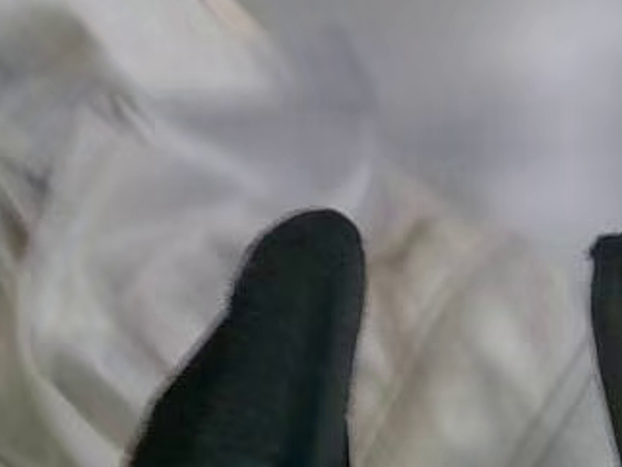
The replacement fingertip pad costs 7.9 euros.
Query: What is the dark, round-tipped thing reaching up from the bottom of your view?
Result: It looks like one of my gripper's fingers.
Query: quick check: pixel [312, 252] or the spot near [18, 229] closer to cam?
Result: pixel [312, 252]
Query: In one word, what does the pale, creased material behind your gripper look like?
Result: Fabric
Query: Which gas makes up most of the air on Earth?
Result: Nitrogen
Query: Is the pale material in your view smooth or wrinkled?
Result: Wrinkled in places
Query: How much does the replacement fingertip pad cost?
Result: 7.9 euros
